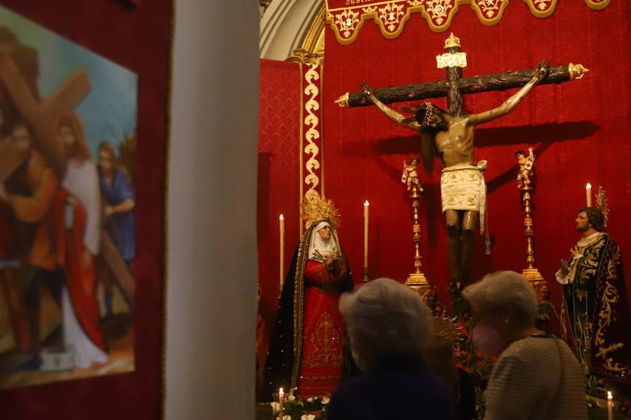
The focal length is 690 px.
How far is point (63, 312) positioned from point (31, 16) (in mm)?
463

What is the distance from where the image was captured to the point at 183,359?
1478mm

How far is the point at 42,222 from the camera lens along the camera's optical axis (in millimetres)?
1086

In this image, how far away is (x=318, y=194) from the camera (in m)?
7.79

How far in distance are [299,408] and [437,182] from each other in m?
3.69

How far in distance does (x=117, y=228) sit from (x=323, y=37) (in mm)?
7666

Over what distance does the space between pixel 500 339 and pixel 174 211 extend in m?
1.11

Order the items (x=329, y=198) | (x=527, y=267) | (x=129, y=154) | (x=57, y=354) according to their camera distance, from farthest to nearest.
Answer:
(x=329, y=198)
(x=527, y=267)
(x=129, y=154)
(x=57, y=354)

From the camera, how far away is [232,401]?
5.33 feet

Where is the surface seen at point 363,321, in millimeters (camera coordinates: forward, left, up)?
(1680, -118, -274)

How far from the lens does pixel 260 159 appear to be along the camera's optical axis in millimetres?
8119

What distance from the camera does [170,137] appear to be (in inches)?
57.5

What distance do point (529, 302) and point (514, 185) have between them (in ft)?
17.7

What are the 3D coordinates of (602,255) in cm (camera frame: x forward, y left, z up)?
(586, -245, -39)

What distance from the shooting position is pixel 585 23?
7129mm

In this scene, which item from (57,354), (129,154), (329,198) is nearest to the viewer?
(57,354)

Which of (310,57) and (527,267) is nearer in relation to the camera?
(527,267)

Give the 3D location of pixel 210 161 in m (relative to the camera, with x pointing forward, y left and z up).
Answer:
(1.62, 0.24, 0.11)

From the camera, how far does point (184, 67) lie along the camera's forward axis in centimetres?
155

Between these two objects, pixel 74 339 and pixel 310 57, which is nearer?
pixel 74 339

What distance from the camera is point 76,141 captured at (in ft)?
3.85

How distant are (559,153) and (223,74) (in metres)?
6.03

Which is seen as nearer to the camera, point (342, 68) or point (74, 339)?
point (74, 339)
